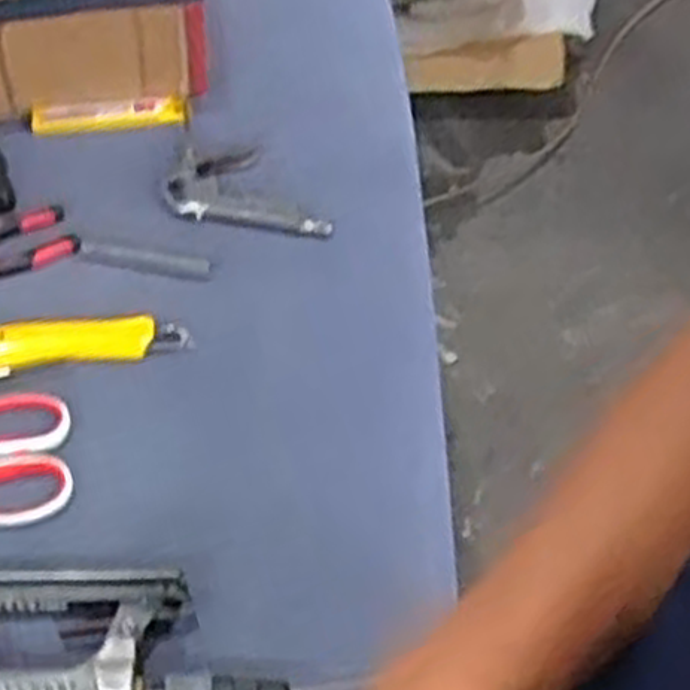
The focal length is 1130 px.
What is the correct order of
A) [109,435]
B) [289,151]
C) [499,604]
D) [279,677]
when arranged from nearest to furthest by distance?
[499,604], [279,677], [109,435], [289,151]

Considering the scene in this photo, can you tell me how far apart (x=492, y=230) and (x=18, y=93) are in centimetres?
115.1

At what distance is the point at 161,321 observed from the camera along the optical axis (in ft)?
2.712

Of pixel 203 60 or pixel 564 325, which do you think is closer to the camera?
pixel 203 60

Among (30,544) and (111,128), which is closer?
(30,544)

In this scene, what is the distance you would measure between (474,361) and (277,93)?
2.914ft

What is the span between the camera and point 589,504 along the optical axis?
440 millimetres

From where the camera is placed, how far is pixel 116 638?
0.650 meters

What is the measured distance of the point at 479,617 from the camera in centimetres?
41.5

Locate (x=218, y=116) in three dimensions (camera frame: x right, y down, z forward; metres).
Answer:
(-0.108, -0.193, 0.961)

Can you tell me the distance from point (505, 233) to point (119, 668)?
1452 millimetres

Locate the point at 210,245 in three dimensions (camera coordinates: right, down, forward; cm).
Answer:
(-10.4, -7.7, 87.3)

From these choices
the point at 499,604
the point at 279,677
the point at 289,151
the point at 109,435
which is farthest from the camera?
the point at 289,151

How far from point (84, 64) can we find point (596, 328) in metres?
1.140

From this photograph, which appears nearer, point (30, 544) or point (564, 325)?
point (30, 544)

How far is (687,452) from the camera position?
44.1 cm

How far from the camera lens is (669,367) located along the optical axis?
1.548 feet

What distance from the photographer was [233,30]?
3.272 feet

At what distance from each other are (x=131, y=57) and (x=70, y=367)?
29.9cm

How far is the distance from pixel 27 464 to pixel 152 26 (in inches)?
15.41

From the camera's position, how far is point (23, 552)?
0.697 m

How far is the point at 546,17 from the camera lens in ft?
6.938

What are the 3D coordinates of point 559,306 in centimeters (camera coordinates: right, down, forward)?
(34.1, -6.1, 189.1)
